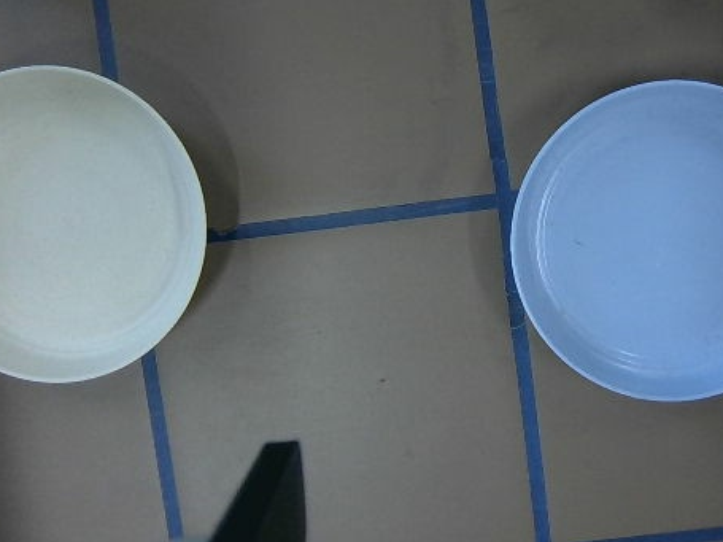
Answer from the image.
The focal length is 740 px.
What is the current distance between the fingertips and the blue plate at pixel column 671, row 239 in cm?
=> 33.9 cm
